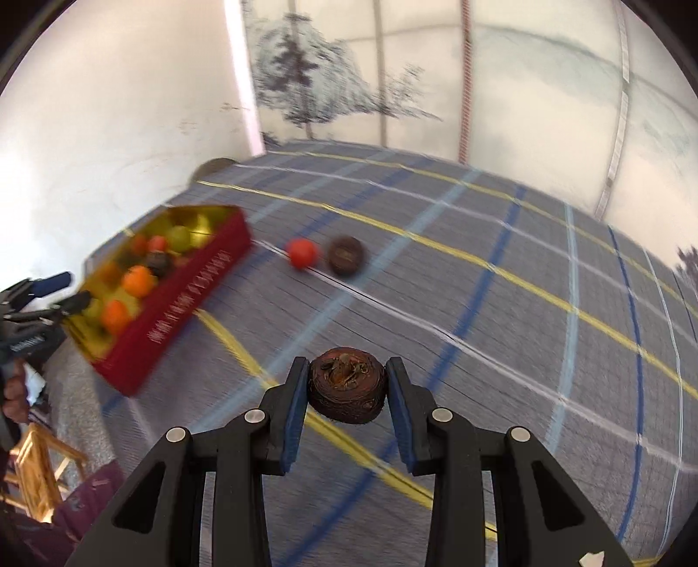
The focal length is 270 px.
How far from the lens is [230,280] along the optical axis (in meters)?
0.264

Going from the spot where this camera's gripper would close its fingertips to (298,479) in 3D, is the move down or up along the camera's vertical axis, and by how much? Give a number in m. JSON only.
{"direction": "down", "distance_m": 0.072}

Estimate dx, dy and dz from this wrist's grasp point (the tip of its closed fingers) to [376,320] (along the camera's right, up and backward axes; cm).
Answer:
(2.2, 1.7, -8.6)

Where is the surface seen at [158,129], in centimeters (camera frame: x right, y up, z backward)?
(-113.8, 100.5, -107.2)

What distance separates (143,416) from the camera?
15.6 cm

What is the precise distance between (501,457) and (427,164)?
54.8cm

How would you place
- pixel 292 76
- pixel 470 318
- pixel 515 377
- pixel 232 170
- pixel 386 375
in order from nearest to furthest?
pixel 386 375
pixel 515 377
pixel 470 318
pixel 232 170
pixel 292 76

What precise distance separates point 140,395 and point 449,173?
0.572m

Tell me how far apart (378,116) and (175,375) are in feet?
4.115

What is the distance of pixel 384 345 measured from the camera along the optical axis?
19.8 centimetres

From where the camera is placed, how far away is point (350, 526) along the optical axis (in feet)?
0.360

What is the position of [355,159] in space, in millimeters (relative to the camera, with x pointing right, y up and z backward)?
(17, 297, -529)

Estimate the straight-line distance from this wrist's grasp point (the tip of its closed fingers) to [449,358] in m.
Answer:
0.093

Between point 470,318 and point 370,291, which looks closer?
point 470,318

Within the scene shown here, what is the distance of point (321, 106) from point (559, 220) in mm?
1298

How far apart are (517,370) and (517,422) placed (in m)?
0.043

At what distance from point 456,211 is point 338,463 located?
335 mm

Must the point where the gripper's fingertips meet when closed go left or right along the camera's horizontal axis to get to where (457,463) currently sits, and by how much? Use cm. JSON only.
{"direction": "right", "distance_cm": 2.7}

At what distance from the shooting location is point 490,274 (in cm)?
24.5

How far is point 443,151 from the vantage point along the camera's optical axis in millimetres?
822

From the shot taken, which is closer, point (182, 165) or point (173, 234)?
point (173, 234)

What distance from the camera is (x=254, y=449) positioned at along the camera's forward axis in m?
0.066

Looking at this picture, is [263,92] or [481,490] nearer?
[481,490]

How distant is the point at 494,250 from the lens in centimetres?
27.3

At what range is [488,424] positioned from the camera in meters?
0.145

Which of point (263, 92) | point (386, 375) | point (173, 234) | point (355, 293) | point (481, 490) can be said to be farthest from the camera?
point (263, 92)

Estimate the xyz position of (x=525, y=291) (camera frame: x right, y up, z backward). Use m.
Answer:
(0.177, 0.005, -0.226)
